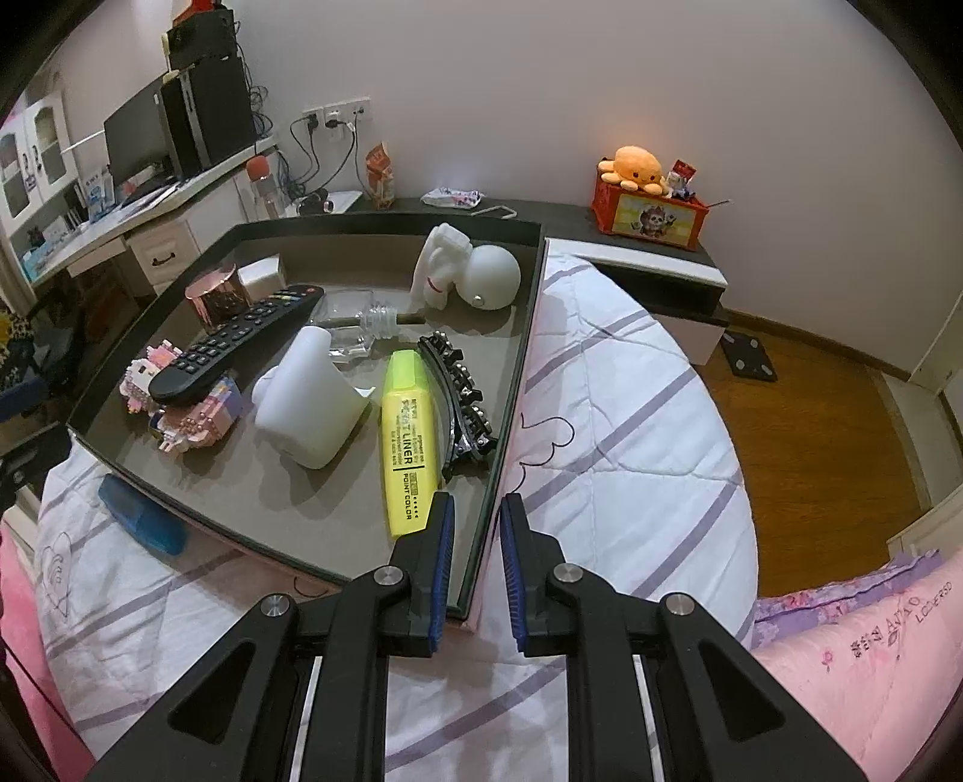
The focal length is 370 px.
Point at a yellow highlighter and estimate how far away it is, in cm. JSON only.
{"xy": [409, 457], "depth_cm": 16.8}
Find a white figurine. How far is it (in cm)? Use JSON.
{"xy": [486, 275], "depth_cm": 22.0}
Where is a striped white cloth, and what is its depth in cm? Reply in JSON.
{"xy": [623, 465], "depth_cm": 18.0}
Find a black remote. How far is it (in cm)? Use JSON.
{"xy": [185, 381], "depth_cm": 16.1}
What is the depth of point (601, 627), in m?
0.06
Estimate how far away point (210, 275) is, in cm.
21.0
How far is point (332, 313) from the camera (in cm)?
23.4
